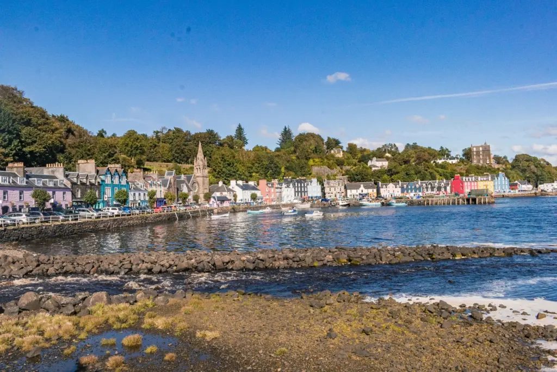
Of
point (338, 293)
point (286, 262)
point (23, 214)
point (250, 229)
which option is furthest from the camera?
point (250, 229)

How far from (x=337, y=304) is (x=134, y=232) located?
46.3m

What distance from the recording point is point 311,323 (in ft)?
53.9

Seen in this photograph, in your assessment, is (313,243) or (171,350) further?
(313,243)

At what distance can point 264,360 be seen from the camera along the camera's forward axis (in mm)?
13328

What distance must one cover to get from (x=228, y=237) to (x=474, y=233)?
1166 inches

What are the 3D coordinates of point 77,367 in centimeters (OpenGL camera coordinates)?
(-607, -547, -1290)

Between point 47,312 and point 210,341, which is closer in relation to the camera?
point 210,341

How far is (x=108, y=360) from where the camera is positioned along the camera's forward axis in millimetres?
13195

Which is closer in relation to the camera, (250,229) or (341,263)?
(341,263)

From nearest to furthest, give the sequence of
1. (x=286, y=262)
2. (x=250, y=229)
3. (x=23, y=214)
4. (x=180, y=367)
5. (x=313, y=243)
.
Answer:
(x=180, y=367) < (x=286, y=262) < (x=313, y=243) < (x=23, y=214) < (x=250, y=229)

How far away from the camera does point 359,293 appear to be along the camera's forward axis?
867 inches

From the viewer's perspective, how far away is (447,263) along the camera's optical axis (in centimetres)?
3092

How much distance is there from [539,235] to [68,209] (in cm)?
6372

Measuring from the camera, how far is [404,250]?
3447cm

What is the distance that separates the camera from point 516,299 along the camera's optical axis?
2075cm

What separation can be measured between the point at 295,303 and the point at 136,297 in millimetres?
7450

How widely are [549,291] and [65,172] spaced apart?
76653mm

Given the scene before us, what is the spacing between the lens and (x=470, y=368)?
12.7m

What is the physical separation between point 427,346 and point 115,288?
56.9 feet

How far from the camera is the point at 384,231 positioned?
56.9m

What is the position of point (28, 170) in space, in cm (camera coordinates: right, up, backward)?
(-4350, 265, -7438)

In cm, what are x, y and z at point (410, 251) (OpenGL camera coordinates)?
(1041, -519, -3372)
